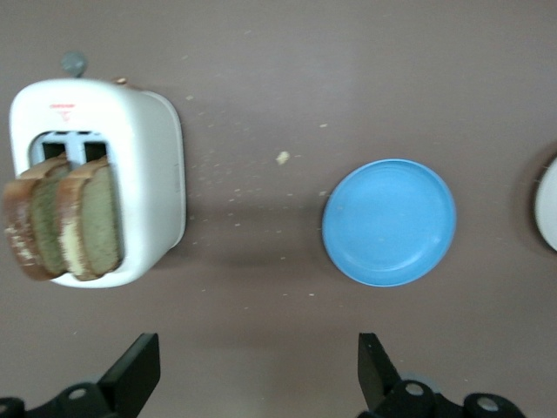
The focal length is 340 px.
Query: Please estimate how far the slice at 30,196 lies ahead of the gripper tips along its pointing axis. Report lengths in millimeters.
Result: 126 mm
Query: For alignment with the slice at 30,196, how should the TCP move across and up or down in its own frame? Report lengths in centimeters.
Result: left 20 cm, then up 7 cm
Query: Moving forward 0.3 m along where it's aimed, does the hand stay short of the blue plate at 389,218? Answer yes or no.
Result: yes
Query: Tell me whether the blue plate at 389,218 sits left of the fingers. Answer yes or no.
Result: no
